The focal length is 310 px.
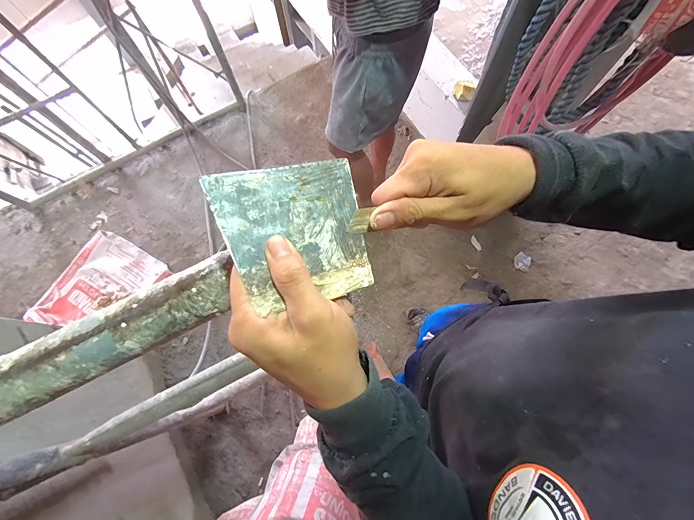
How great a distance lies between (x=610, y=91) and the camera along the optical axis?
785mm

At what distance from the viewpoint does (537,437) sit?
9.21 inches

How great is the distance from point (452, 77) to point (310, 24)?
142.3 cm

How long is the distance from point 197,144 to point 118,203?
0.496 m

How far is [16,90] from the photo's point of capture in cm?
114.2

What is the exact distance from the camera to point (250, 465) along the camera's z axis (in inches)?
48.92

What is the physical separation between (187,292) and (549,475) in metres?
0.281

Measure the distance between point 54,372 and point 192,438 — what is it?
125.5 cm

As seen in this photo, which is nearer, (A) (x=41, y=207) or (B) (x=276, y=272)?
(B) (x=276, y=272)

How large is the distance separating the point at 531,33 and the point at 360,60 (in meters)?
0.412

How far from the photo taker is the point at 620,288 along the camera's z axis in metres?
1.321

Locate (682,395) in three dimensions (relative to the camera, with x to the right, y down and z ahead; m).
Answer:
(0.187, 0.076, 0.173)

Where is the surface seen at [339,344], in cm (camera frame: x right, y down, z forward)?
(-0.5, 5.1, 18.6)

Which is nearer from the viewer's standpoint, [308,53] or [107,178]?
[107,178]

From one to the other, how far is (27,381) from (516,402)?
384 mm

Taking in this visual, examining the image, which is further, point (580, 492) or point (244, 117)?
point (244, 117)

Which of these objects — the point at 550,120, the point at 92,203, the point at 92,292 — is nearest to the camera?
the point at 550,120

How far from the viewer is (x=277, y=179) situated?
21.9cm

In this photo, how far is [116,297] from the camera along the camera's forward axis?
1.407 metres

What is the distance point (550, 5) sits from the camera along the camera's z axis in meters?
0.672

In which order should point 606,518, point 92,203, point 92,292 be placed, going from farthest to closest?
point 92,203
point 92,292
point 606,518

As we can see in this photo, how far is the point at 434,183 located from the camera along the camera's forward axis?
208 millimetres

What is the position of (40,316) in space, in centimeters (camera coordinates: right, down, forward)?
(-132.6, 24.3, 134.2)
